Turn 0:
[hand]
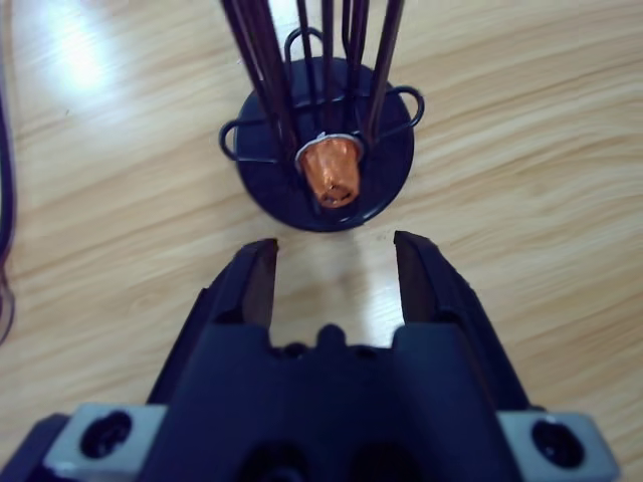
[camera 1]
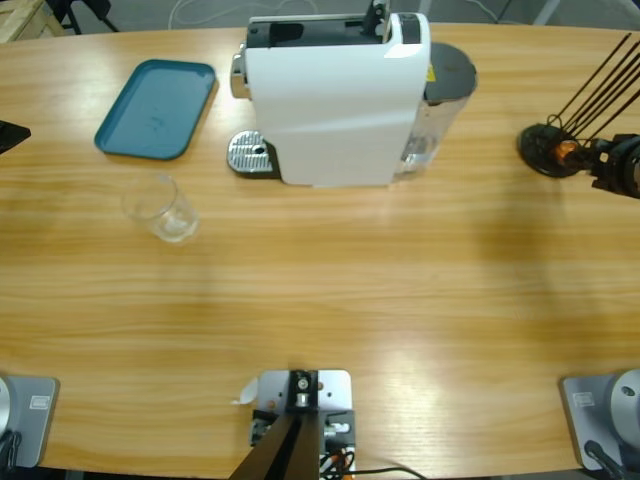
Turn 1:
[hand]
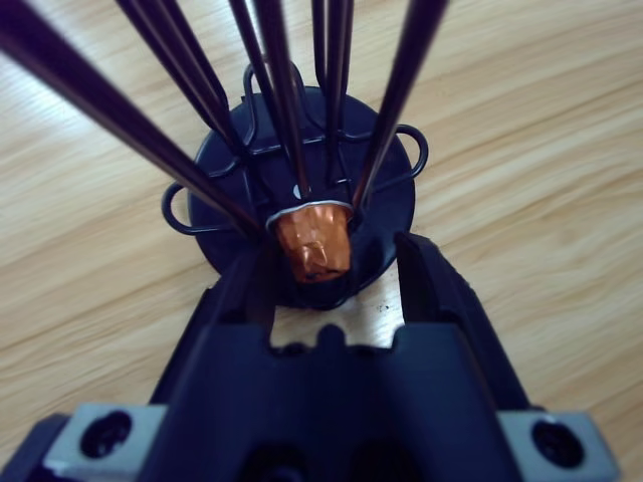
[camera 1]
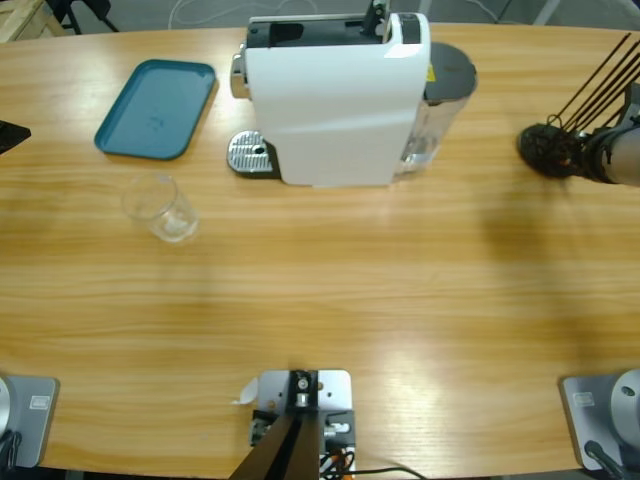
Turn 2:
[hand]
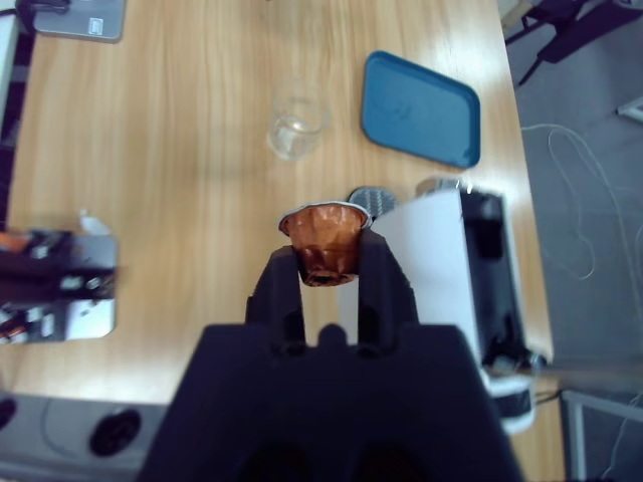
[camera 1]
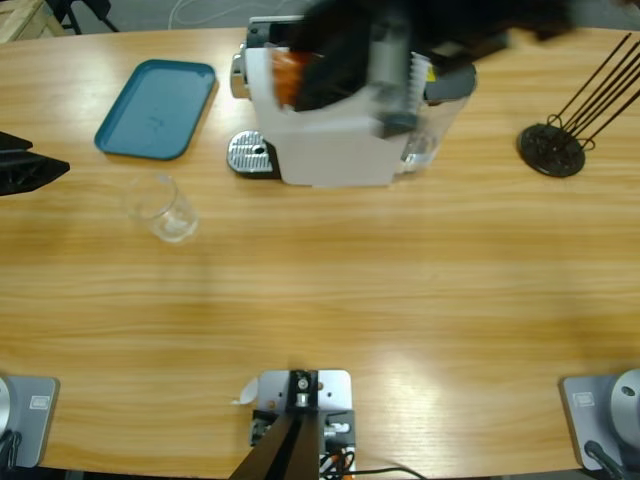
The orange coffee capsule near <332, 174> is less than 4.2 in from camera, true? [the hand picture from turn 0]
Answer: no
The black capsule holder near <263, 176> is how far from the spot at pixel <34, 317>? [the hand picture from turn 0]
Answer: 6.6 in
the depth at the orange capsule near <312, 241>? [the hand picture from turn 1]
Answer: 4.4 in
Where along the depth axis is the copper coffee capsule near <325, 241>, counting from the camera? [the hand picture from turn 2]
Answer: 4.0 in
